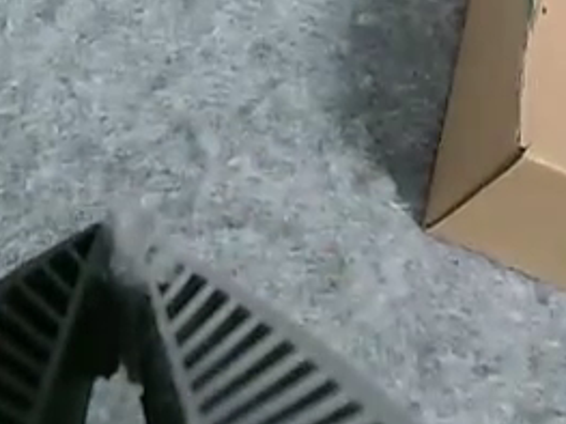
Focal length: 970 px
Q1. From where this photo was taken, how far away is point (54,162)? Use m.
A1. Roughly 0.240 metres from the viewpoint.

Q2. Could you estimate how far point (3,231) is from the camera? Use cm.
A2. About 22.9 centimetres from the camera.

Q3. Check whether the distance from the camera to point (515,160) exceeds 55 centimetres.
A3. No.

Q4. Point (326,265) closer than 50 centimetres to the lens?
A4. Yes.

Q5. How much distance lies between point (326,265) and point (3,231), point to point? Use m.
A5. ~0.081 metres

